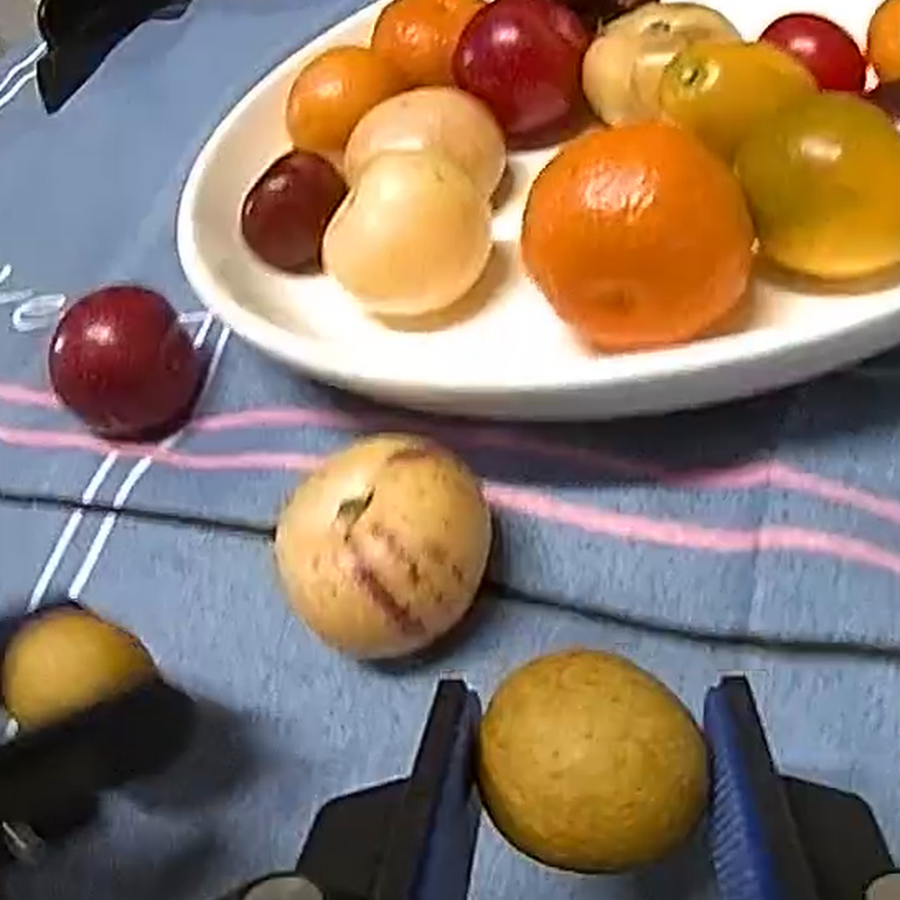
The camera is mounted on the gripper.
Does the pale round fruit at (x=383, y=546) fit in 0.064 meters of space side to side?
yes
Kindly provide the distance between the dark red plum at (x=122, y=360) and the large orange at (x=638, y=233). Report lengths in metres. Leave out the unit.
0.133
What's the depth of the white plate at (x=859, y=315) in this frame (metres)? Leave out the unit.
0.164
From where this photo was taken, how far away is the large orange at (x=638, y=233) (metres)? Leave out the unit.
0.185
